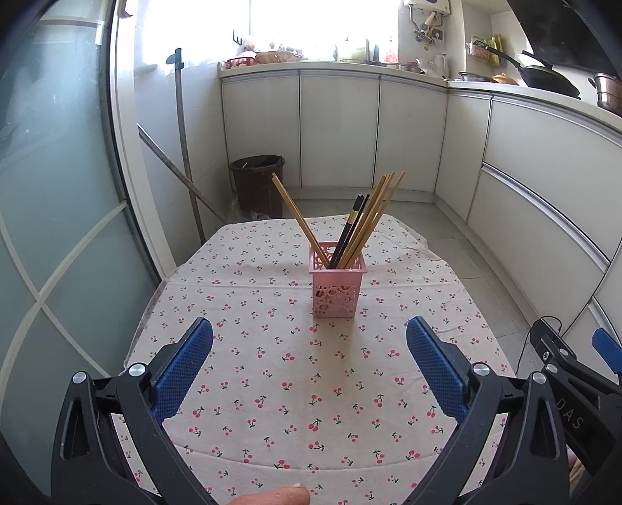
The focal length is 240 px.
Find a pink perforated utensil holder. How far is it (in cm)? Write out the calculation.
Pixel: (335, 288)
Edges: (312, 282), (360, 283)
Size in the image = sqrt((360 - 312)^2 + (283 - 282)^2) = 48 px
True size ≈ 6.7 cm
Depth = focal length * true size / size in the image = 240 * 6.7 / 48 = 33.5 cm
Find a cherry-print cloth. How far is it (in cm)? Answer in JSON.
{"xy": [329, 405], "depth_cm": 25.4}
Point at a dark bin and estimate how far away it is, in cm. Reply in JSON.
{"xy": [257, 195], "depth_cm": 101.9}
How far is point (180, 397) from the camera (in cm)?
6.8
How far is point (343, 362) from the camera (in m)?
0.307
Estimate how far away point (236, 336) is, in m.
0.341
